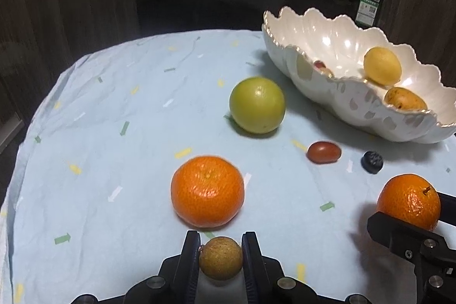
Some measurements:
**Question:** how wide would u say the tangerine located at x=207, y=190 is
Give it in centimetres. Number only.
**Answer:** 4.4

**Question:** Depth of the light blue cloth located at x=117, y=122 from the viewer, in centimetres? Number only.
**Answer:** 20.8

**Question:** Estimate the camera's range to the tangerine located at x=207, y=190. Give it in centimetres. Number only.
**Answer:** 13.2

